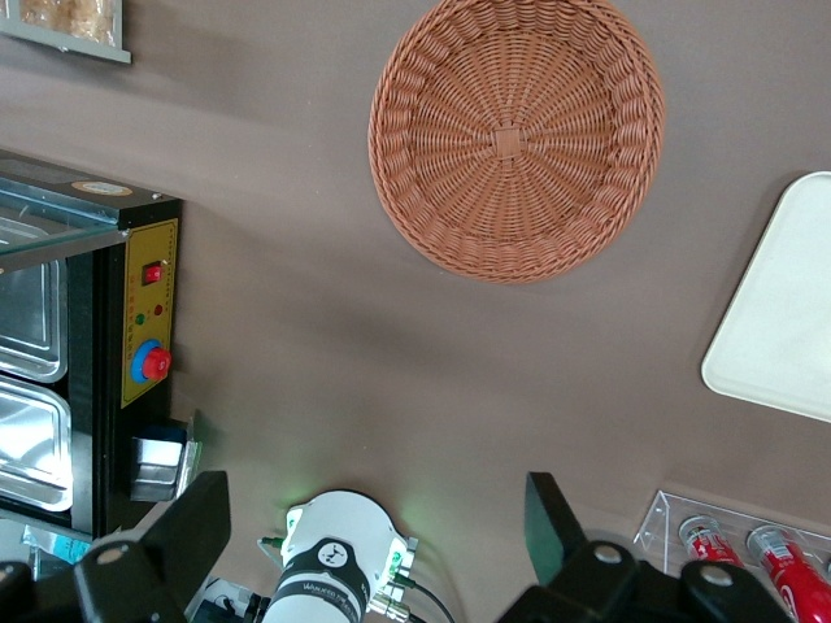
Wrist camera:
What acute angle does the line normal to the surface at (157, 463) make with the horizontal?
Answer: 71°.
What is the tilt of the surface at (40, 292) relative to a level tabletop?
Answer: 4°.
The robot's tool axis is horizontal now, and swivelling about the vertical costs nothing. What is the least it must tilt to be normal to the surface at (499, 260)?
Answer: 37°.
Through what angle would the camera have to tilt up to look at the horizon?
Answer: 70°.
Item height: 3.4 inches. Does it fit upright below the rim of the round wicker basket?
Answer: No.
